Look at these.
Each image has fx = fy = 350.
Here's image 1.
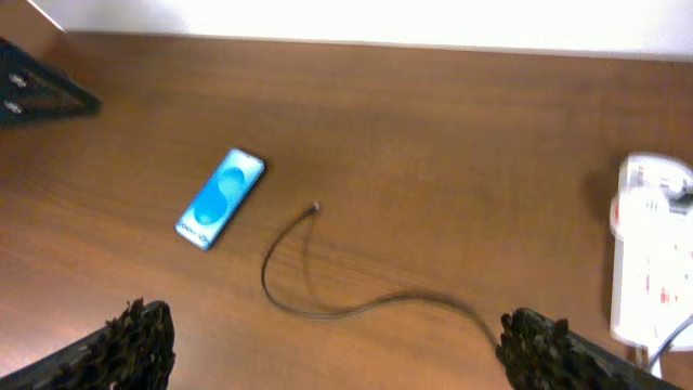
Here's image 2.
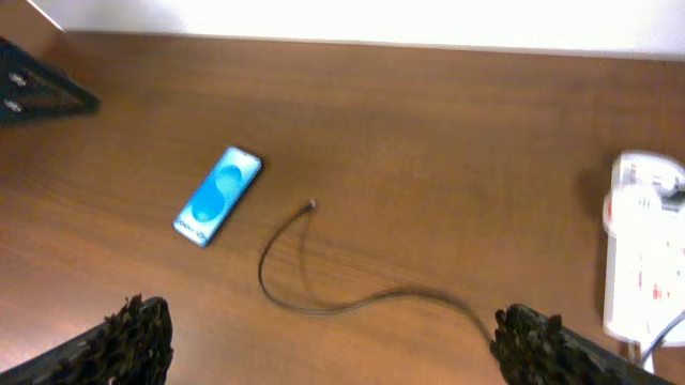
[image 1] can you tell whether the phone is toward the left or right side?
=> left
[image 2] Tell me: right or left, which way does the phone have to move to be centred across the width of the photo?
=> right
